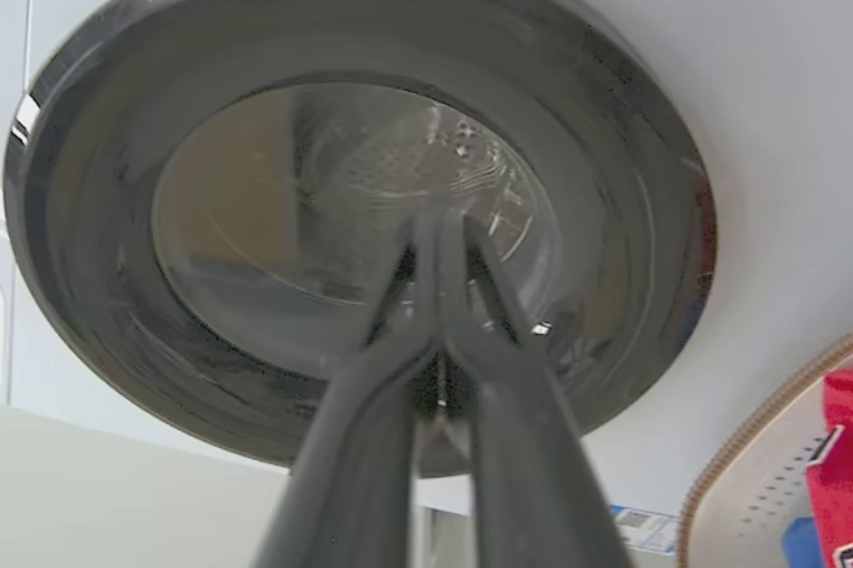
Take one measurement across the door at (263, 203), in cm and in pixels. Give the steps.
Actual span ≈ 44.6 cm
Edges: (13, 233), (697, 153)
Span in pixels = √((697 - 13)² + (233 - 153)²) = 689 px
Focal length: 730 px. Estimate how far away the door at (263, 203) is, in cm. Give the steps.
Distance = focal length × actual span / span in pixels = 730 × 44.6 / 689 = 47.3 cm
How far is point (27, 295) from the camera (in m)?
0.585
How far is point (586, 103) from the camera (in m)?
0.421
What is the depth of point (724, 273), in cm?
55.5
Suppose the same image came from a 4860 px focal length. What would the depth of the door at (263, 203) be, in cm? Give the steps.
Distance = focal length × actual span / span in pixels = 4860 × 44.6 / 689 = 314.6 cm
